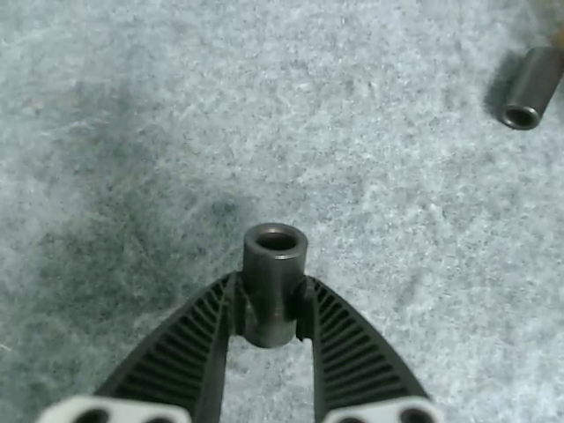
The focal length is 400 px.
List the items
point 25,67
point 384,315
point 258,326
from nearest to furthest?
1. point 258,326
2. point 384,315
3. point 25,67

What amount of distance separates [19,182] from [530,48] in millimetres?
248

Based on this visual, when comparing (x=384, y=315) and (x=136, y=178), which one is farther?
(x=136, y=178)

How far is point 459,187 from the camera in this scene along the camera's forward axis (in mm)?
173

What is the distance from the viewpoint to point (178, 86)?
0.632 feet

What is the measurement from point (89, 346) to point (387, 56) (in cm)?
18.5

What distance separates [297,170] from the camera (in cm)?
17.8

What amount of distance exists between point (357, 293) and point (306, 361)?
34 mm

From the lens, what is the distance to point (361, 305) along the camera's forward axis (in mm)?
160

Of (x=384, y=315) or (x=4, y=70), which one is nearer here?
(x=384, y=315)

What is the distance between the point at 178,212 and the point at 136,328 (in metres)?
0.050

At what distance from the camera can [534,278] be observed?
0.161 metres

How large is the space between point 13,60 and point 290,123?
146mm

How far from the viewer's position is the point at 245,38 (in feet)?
0.653

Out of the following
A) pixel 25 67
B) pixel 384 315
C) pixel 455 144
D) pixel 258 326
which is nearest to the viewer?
pixel 258 326

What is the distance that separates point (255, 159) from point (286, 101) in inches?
1.30

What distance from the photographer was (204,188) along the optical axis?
0.177 meters

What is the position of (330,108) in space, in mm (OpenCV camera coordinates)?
(18, -48, 186)

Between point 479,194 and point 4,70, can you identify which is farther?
point 4,70

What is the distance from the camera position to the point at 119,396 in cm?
7.6

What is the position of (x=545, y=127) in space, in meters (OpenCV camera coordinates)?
(0.114, -0.038, 0.179)

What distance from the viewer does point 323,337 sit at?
0.098 meters

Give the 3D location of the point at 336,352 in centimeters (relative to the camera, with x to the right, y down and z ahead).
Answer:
(1.0, 3.3, 9.3)
